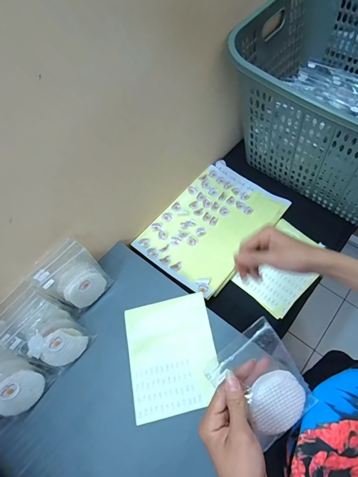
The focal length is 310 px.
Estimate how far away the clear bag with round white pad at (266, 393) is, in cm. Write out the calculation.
Edge pixels: (231, 342), (294, 424)
Actual span: about 13.1 cm
Span in pixels = sqrt((294 - 231)^2 + (424 - 342)^2) = 103 px
Depth = focal length * actual span / span in pixels = 310 * 13.1 / 103 = 39.4 cm
